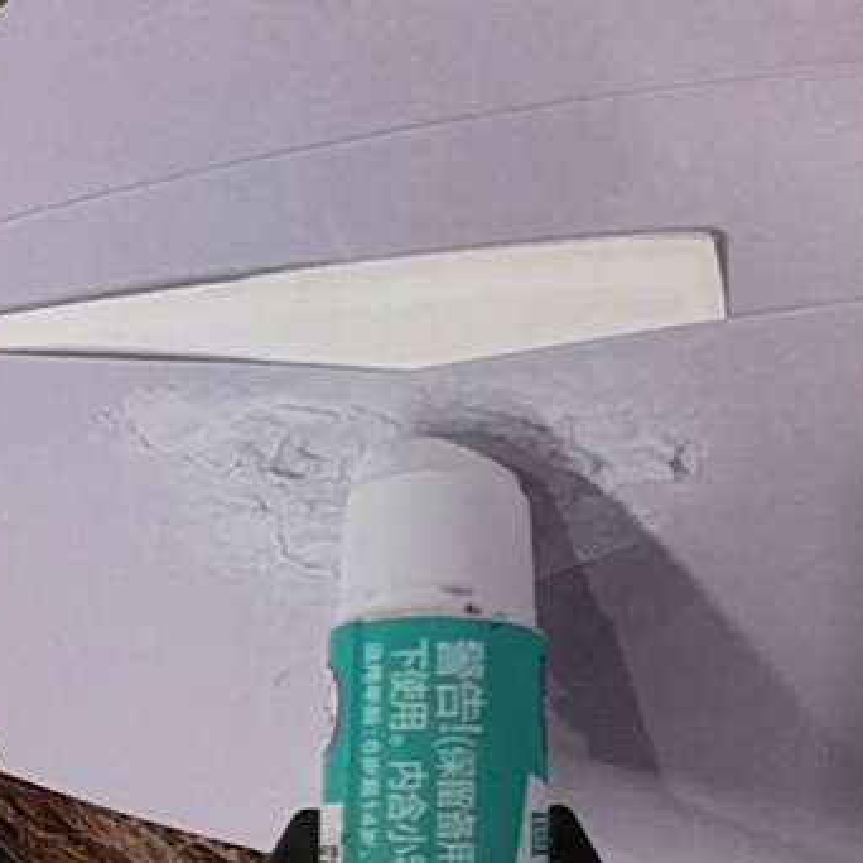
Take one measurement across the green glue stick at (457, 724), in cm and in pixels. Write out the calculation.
Physical size ≈ 2.1 cm
Edge pixels: (329, 724), (543, 724)
Size in pixels = 543 - 329 = 214 px
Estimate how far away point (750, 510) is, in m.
0.093
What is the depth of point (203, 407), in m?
0.117
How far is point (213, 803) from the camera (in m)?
0.137
